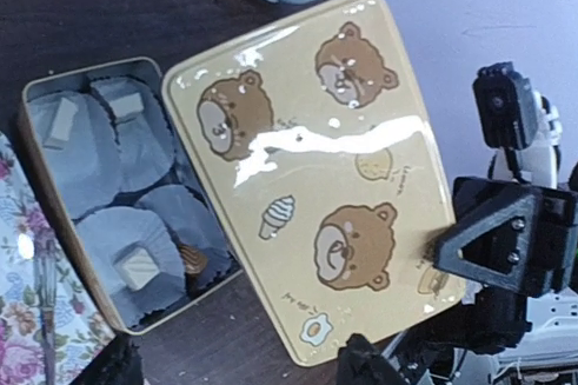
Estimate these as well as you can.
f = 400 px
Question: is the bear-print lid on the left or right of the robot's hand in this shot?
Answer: right

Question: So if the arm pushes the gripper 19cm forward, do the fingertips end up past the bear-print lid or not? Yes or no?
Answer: Yes.

